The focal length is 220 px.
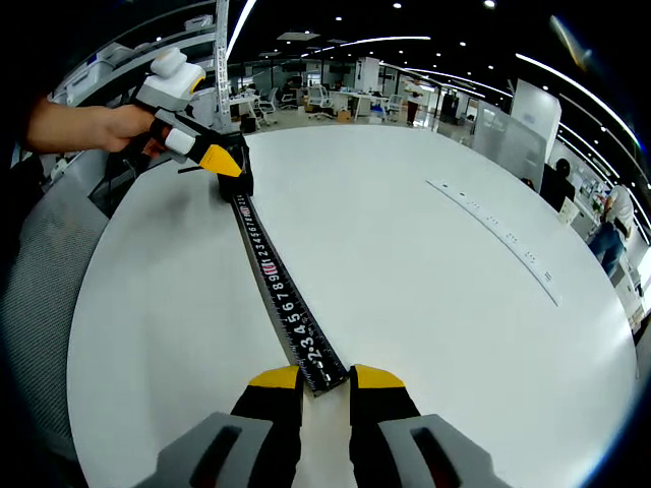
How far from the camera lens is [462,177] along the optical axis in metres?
0.379

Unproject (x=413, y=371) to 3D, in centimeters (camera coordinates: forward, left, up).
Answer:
(12.7, -6.0, -7.8)

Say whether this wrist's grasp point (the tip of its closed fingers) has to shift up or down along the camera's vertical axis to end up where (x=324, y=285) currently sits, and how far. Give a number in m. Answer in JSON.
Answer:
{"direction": "up", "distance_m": 0.041}

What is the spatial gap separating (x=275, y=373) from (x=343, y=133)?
59.2 centimetres

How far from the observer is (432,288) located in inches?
6.96

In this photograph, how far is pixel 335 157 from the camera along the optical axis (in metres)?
0.373

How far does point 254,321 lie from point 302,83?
619.3 cm

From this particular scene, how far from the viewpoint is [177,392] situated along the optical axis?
0.102 metres

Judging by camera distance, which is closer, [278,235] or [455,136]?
[278,235]

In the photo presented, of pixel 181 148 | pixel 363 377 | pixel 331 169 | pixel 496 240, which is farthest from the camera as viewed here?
pixel 331 169

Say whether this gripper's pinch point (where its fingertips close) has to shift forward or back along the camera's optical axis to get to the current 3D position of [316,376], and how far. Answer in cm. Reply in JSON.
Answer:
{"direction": "back", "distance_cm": 1.9}

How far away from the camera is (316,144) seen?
42.7 centimetres

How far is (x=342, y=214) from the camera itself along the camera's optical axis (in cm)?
24.4

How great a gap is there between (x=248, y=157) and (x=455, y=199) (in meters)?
0.317

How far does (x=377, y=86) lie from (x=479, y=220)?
19.002 ft

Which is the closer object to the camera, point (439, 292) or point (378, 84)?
point (439, 292)

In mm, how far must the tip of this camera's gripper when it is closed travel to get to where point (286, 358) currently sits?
32

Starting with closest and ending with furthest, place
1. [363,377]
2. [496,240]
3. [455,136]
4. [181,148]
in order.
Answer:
[363,377]
[181,148]
[496,240]
[455,136]

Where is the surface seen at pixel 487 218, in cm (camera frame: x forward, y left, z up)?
(27.3, -25.8, 6.7)

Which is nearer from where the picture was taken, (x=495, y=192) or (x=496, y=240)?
(x=496, y=240)

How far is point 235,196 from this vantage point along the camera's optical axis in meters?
0.245

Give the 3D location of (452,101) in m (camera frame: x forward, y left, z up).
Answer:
(3.721, -3.221, 4.103)

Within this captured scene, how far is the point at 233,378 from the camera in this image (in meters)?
0.118

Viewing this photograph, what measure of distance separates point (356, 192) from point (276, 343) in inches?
8.64

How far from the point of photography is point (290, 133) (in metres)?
0.504

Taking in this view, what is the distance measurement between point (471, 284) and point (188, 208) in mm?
356

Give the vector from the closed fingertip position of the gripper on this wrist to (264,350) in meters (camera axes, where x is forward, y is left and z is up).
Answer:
(0.009, 0.047, -0.001)
